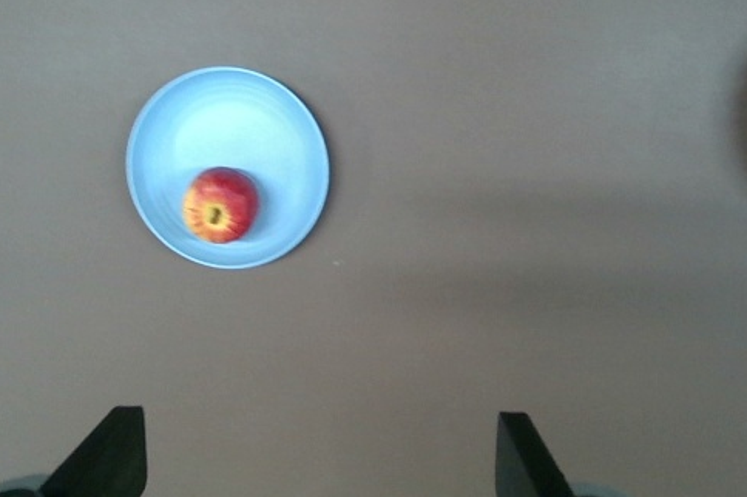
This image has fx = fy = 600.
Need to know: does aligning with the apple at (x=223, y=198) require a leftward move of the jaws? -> yes
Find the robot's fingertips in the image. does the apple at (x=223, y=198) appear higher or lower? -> higher
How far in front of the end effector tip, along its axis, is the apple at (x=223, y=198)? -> 15.7 inches
